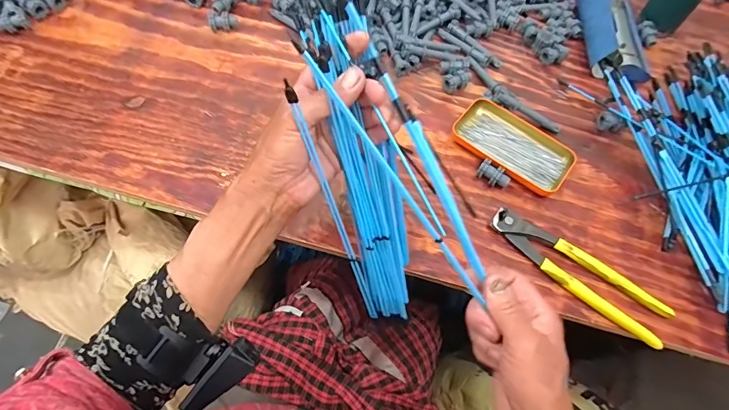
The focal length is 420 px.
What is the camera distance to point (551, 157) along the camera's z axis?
20.64 inches

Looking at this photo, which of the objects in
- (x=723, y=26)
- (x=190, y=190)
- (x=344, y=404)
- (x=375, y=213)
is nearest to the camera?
(x=375, y=213)

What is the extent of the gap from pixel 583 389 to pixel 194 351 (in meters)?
0.747

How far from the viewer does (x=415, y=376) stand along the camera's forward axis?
60.5cm

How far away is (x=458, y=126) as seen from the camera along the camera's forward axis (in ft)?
1.755

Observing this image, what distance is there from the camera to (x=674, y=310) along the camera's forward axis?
0.447m

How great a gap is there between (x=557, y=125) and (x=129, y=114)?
553mm

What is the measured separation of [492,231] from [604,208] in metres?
0.150

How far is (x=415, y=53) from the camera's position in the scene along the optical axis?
577 millimetres

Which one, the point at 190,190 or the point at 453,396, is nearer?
the point at 190,190

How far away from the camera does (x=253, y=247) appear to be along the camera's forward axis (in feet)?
1.130

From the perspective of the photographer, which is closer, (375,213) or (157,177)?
(375,213)

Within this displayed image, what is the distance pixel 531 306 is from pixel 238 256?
241 millimetres

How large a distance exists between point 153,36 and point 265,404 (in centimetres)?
53.0

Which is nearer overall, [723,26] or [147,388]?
[147,388]

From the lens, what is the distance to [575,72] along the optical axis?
2.024 ft

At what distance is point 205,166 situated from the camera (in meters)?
0.498

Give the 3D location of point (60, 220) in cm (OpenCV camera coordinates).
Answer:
(-57.9, 3.0, 79.5)

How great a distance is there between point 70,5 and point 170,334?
0.556 metres

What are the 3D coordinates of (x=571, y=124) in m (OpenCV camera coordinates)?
(0.280, -0.110, 0.565)

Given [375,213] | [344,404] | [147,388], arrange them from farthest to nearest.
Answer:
1. [344,404]
2. [375,213]
3. [147,388]

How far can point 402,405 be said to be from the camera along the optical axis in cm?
56.5

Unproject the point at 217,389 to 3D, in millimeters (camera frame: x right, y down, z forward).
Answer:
(-123, 154, 348)
